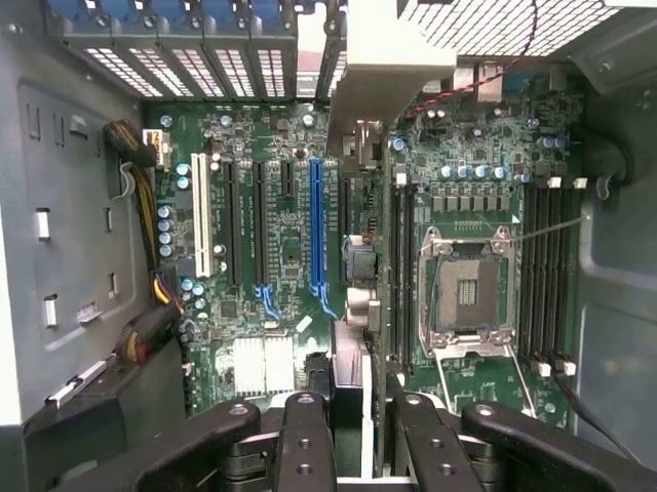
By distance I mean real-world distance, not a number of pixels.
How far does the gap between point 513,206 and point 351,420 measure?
0.823 ft

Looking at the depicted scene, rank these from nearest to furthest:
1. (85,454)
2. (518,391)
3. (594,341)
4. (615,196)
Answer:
(85,454) → (615,196) → (594,341) → (518,391)

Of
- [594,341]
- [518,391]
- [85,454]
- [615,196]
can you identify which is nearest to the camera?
[85,454]

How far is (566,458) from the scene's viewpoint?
0.08 metres

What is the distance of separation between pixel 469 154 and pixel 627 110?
4.04 inches

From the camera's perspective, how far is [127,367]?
0.22m

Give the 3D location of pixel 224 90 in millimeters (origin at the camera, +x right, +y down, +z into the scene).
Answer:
(-67, -105, 262)

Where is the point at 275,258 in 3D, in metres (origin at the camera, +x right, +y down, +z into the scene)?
(-0.038, 0.006, 0.300)

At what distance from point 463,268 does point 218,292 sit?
0.19 metres

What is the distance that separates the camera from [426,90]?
281mm

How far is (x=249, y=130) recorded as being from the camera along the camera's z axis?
0.29m

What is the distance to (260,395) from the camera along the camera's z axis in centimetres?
30.4

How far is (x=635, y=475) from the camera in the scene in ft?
0.25

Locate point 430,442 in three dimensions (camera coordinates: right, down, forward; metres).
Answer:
(0.022, 0.041, 0.086)

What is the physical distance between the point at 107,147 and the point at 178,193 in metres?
0.06

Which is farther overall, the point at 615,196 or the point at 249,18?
the point at 615,196

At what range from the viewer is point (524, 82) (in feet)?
0.97

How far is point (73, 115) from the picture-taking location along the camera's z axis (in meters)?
0.20

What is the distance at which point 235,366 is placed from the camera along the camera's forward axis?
0.30m

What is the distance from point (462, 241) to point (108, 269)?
23.9 cm

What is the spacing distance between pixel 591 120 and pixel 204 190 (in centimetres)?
28.9

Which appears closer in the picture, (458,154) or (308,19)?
(308,19)

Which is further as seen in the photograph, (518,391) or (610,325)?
(518,391)
